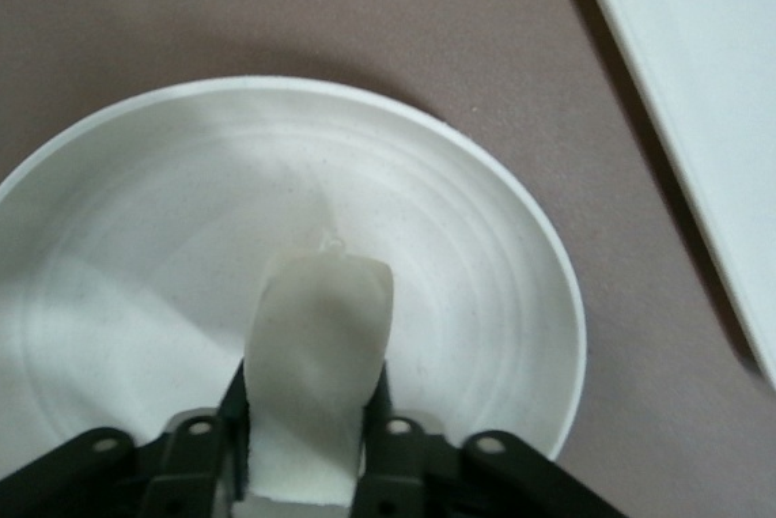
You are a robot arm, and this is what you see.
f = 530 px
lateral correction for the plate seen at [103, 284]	Left.
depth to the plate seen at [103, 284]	7 in.
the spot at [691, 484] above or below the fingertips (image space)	Below.
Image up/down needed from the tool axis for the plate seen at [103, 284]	Up.
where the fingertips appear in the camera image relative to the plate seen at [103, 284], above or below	Below.
